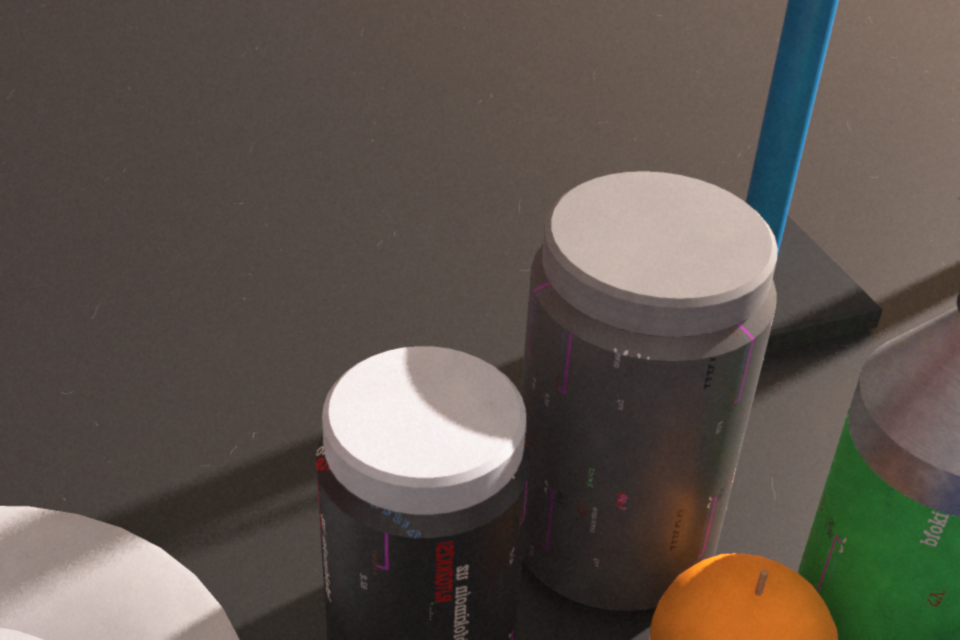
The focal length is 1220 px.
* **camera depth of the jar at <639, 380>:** 37.6 centimetres.
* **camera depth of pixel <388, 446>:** 34.9 centimetres.
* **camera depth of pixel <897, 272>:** 62.7 centimetres.
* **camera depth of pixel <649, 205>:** 40.0 centimetres.
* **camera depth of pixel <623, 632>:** 44.6 centimetres.
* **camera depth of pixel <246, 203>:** 65.2 centimetres.
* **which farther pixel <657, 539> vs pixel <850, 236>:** Pixel <850, 236>.
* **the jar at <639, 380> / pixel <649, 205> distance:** 6.1 centimetres.
